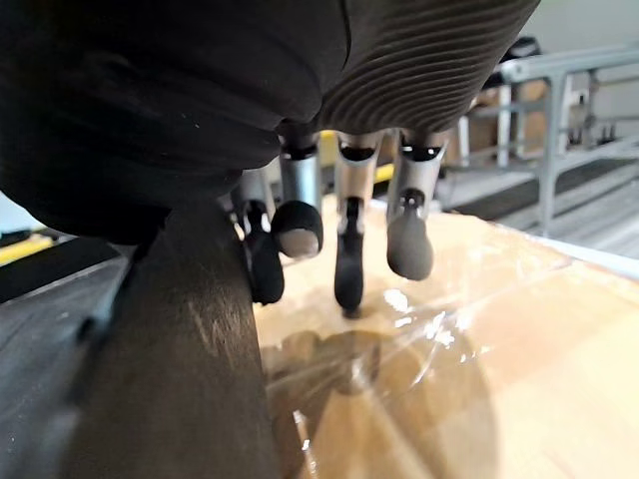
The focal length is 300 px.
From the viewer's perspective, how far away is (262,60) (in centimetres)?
4.8

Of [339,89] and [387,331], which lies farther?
[387,331]

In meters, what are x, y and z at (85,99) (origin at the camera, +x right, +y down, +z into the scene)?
(-0.033, -0.022, 0.043)

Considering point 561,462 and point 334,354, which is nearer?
point 561,462

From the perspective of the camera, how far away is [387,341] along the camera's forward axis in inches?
5.45

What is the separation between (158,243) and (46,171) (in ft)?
0.069

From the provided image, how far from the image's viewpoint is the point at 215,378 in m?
0.054

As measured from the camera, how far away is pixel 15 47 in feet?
0.118

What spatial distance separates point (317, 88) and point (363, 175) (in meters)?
0.064

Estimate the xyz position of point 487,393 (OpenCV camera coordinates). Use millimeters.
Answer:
(65, 53, 112)

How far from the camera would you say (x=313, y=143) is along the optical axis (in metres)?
0.110

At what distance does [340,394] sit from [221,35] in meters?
0.122

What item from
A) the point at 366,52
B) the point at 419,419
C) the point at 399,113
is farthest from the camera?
the point at 419,419

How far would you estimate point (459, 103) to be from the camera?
0.256ft

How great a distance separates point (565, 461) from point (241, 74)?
0.133 m

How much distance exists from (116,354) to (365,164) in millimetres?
104

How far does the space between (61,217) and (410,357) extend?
0.417ft

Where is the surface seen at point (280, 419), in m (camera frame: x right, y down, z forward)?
(-0.013, 0.065, 0.117)

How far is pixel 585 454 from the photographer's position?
0.090 metres

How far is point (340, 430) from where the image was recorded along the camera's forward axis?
112 mm

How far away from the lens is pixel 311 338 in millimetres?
150

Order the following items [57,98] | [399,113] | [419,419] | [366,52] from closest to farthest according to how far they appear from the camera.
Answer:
[57,98], [366,52], [399,113], [419,419]

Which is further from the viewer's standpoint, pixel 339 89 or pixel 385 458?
pixel 385 458
